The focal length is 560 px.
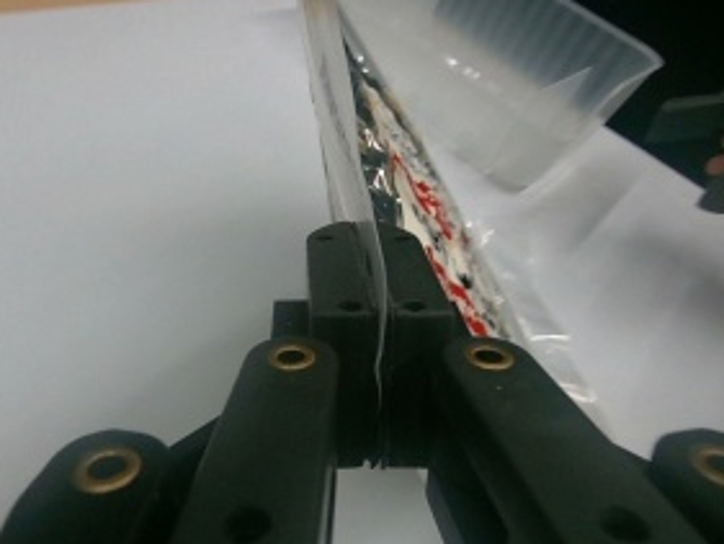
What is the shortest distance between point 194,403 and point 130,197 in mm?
122

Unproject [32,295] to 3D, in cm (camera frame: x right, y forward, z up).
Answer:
(-13.7, 22.3, -1.0)

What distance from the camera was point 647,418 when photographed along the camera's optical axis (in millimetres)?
310

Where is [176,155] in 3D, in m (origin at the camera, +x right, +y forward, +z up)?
(-0.107, 0.315, 0.066)

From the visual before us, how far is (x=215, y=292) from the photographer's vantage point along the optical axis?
0.852 ft

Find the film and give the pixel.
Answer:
(380, 297)

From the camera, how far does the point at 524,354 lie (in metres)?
0.08

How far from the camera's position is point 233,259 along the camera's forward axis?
0.913ft

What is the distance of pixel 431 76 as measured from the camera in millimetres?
412

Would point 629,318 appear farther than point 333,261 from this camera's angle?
Yes

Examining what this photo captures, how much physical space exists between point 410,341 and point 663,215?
0.47m

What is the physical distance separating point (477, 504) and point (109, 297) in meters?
0.21

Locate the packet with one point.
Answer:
(405, 210)

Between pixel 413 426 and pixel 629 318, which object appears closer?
pixel 413 426

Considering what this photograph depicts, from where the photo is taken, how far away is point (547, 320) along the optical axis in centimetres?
33.6

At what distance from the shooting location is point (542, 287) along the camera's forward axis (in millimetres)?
357

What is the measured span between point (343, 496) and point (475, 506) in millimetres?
155

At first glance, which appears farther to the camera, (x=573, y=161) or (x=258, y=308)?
(x=573, y=161)

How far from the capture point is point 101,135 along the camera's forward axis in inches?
11.98
